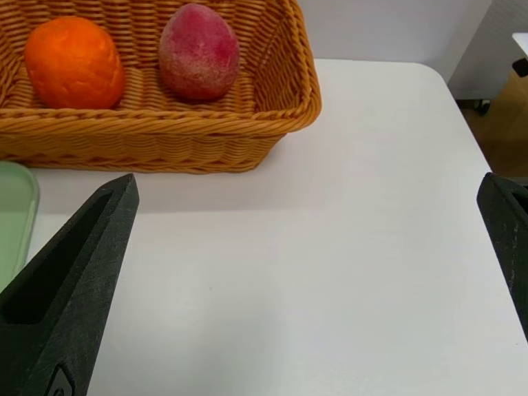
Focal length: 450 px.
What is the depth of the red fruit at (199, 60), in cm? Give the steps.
True size: about 7.8 cm
Edges: (199, 4), (199, 99)
Size in the image = 99 - 4 = 95 px
Depth = focal length * true size / size in the image = 450 * 7.8 / 95 = 36.9 cm
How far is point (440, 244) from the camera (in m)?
0.38
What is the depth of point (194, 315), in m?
0.31
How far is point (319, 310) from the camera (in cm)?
32.6
